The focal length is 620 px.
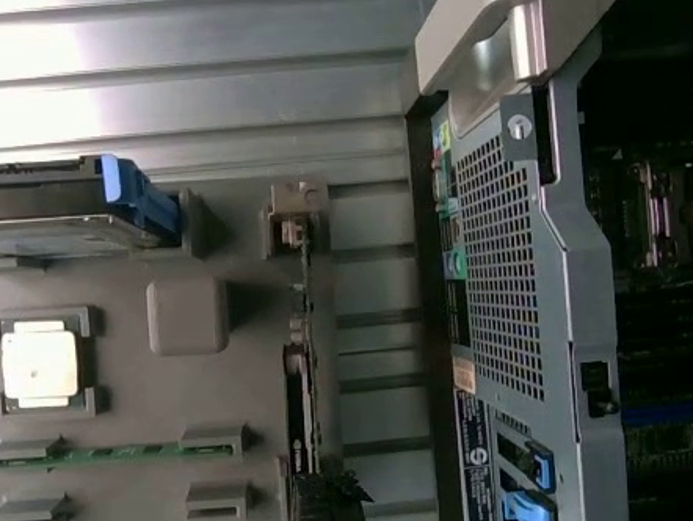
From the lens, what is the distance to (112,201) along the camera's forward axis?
0.679 feet

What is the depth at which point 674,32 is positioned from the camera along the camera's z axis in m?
0.347

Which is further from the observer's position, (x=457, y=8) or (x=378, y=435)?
(x=378, y=435)

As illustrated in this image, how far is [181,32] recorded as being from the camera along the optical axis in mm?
377

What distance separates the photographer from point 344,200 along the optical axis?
0.382 m

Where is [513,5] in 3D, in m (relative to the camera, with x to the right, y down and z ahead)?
(0.059, -0.090, 0.230)

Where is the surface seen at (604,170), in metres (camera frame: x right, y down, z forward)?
(0.151, -0.052, 0.379)

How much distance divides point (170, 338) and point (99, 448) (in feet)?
0.561

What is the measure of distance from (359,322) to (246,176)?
11.2 centimetres

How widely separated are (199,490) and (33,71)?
0.271m

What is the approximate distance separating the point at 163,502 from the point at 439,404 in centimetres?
17.6

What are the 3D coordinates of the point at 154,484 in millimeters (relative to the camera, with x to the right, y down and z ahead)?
(-115, 134, 353)

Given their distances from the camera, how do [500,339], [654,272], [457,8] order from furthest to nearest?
[654,272] > [500,339] > [457,8]

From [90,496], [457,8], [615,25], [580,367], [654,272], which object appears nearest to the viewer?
[580,367]

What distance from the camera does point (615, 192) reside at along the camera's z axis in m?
0.379

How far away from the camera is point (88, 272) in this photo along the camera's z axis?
1.167 ft

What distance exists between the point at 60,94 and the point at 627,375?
380 mm

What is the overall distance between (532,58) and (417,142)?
144mm

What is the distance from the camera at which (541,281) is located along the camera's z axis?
23.9 cm

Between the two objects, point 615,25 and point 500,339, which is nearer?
point 500,339

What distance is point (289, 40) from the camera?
1.258ft

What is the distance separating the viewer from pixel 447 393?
367mm
